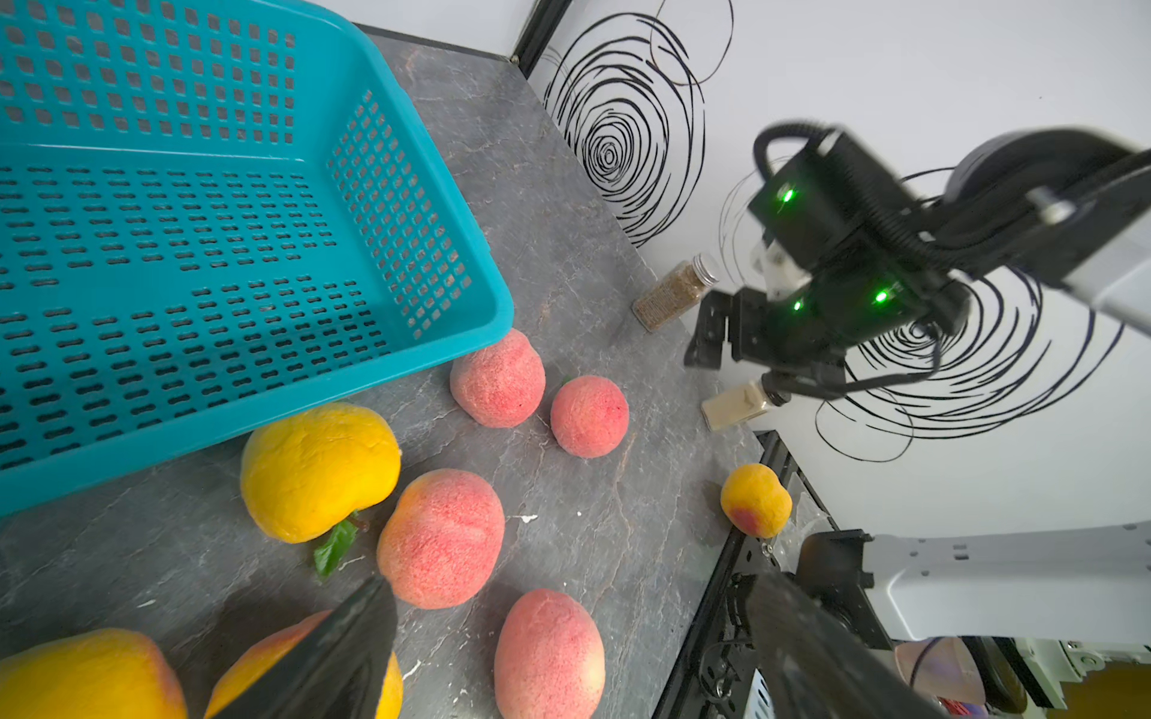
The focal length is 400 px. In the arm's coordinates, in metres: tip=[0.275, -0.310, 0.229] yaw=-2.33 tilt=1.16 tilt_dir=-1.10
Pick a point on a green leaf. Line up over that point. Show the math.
Green leaf: pixel (330, 552)
Going straight down, the gripper lands at: (349, 622)
Gap right in the image ≈ -0.022 m
Gap up in the image ≈ 0.032 m
Image right, in the arm's axes = (cos(yaw), sin(yaw)) = (cos(-2.33), sin(-2.33)) = (-0.688, -0.725)
Image up, in the arm's axes = (-sin(yaw), cos(yaw)) = (0.725, -0.688)
Move = gap right · image right + gap up · image up = -0.022 · (-0.688, -0.725) + 0.032 · (0.725, -0.688) = (0.038, -0.006) m
Target = tip + move = (0.275, -0.310) + (0.038, -0.006) = (0.313, -0.316) m
Length of the move = √(0.038² + (-0.006)²) = 0.038 m
Lined up before moving (within 0.02 m)? 0.038 ≥ 0.02, so no
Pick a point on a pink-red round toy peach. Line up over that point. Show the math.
Pink-red round toy peach: pixel (441, 540)
Going straight down, the gripper lands at: (349, 622)
Gap right in the image ≈ 0.024 m
Gap up in the image ≈ 0.035 m
Image right, in the arm's axes = (cos(yaw), sin(yaw)) = (cos(-2.33), sin(-2.33)) = (-0.688, -0.725)
Image up, in the arm's axes = (-sin(yaw), cos(yaw)) = (0.725, -0.688)
Move = gap right · image right + gap up · image up = 0.024 · (-0.688, -0.725) + 0.035 · (0.725, -0.688) = (0.009, -0.041) m
Target = tip + move = (0.275, -0.310) + (0.009, -0.041) = (0.284, -0.351) m
Length of the move = √(0.009² + (-0.041)²) = 0.042 m
Lined up before moving (within 0.02 m)? 0.042 ≥ 0.02, so no
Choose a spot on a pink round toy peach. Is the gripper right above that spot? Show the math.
Pink round toy peach: pixel (497, 375)
Going straight down, the gripper lands at: (349, 622)
Gap right in the image ≈ 0.050 m
Gap up in the image ≈ 0.151 m
Image right, in the arm's axes = (cos(yaw), sin(yaw)) = (cos(-2.33), sin(-2.33)) = (-0.688, -0.725)
Image up, in the arm's axes = (-sin(yaw), cos(yaw)) = (0.725, -0.688)
Move = gap right · image right + gap up · image up = 0.050 · (-0.688, -0.725) + 0.151 · (0.725, -0.688) = (0.075, -0.140) m
Target = tip + move = (0.275, -0.310) + (0.075, -0.140) = (0.350, -0.450) m
Length of the move = √(0.075² + (-0.140)²) = 0.159 m
Lined up (within 0.02 m)? 0.159 ≥ 0.02, so no
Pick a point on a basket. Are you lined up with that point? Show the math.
Basket: pixel (246, 260)
Going straight down, the gripper lands at: (349, 622)
Gap right in the image ≈ -0.127 m
Gap up in the image ≈ 0.205 m
Image right, in the arm's axes = (cos(yaw), sin(yaw)) = (cos(-2.33), sin(-2.33)) = (-0.688, -0.725)
Image up, in the arm's axes = (-sin(yaw), cos(yaw)) = (0.725, -0.688)
Move = gap right · image right + gap up · image up = -0.127 · (-0.688, -0.725) + 0.205 · (0.725, -0.688) = (0.236, -0.049) m
Target = tip + move = (0.275, -0.310) + (0.236, -0.049) = (0.511, -0.359) m
Length of the move = √(0.236² + (-0.049)²) = 0.241 m
Lined up (within 0.02 m)? 0.241 ≥ 0.02, so no
